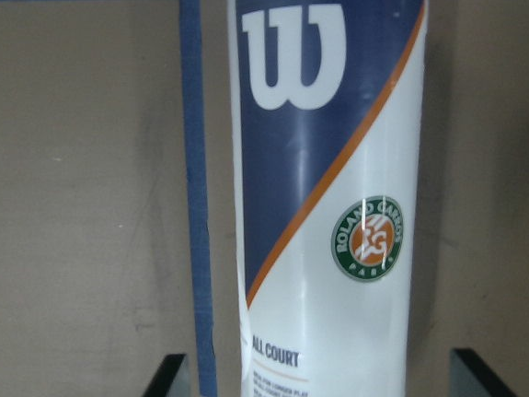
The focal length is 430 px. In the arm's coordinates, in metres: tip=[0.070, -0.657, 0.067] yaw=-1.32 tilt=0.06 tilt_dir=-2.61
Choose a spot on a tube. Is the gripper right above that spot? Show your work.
Tube: at (326, 57)
Spot straight below the gripper: (316, 360)
Error right in the image ≈ 0.003 m
Error up in the image ≈ 0.107 m
Image right, in the arm's axes = (cos(yaw), sin(yaw)) = (cos(-1.32), sin(-1.32)) = (0.248, -0.969)
Image up, in the arm's axes = (-sin(yaw), cos(yaw)) = (0.969, 0.248)
Move = error right × image right + error up × image up = 0.003 × (0.248, -0.969) + 0.107 × (0.969, 0.248) = (0.104, 0.024) m
Target = tip + move = (0.070, -0.657) + (0.104, 0.024) = (0.174, -0.633) m
Distance to move = √(0.104² + 0.024²) = 0.107 m
Lined up (within 0.02 m)? 0.107 ≥ 0.02, so no
